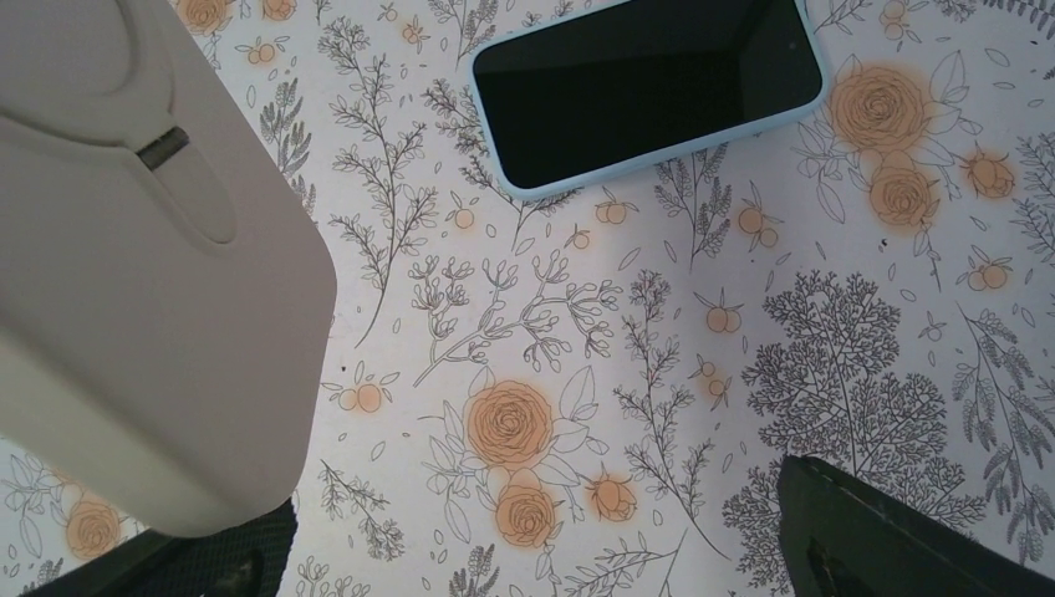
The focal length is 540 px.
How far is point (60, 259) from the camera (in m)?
0.061
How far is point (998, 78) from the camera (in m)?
0.239
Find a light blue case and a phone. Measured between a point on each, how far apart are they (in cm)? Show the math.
Light blue case: at (781, 118), depth ≈ 23.4 cm
Phone: at (646, 80), depth ≈ 23.7 cm
Difference across the image ≈ 6.2 cm
Depth difference = 23.7 − 23.4 = 0.3 cm
Straight-line distance = √(difference across the image² + depth difference²) = √(6.2² + 0.3²) = 6.2 cm
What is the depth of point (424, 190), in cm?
25.1
